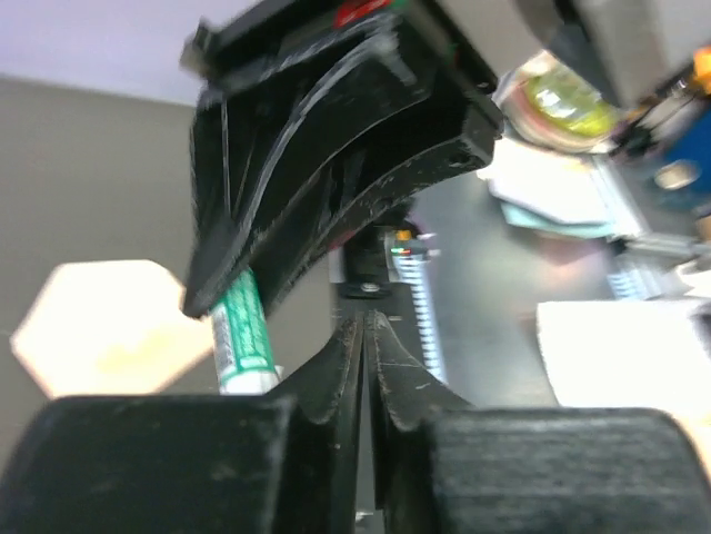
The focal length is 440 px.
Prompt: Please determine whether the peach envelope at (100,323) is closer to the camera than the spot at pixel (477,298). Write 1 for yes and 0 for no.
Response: 1

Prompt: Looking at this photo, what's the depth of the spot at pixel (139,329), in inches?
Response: The spot at pixel (139,329) sits about 18.4 in away.

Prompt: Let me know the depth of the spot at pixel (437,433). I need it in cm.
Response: 3.5 cm, roughly.

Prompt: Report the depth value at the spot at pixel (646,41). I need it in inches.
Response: It's 3.5 in away.

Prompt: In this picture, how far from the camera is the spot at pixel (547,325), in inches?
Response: About 23.7 in.

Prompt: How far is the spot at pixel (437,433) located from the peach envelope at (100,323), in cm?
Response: About 51.3 cm, straight-line.

